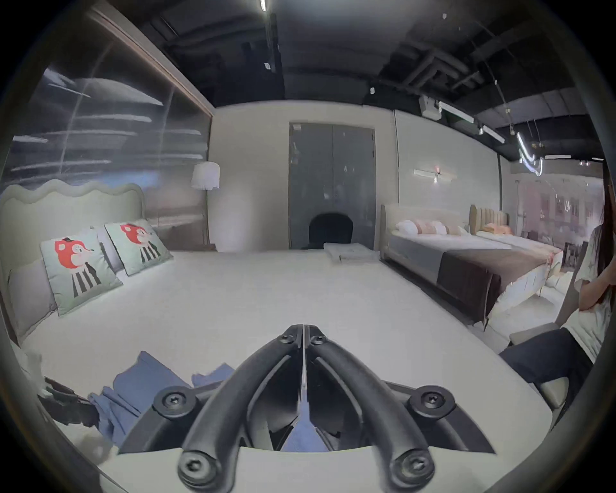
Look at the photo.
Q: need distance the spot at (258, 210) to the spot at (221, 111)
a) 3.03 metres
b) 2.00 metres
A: b
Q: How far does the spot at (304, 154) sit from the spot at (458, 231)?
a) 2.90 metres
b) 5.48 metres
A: a
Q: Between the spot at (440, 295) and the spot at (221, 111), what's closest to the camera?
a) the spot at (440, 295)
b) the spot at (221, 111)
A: a
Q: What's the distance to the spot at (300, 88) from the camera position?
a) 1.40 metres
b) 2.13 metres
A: b
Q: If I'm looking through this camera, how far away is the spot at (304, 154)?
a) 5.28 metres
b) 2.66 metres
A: b
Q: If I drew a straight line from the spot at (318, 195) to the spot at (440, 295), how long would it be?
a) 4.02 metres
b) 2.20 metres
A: b
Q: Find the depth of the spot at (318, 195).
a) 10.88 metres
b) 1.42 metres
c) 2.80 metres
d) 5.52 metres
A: c
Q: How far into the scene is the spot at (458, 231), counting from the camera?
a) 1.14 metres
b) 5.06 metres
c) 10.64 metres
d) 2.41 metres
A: d
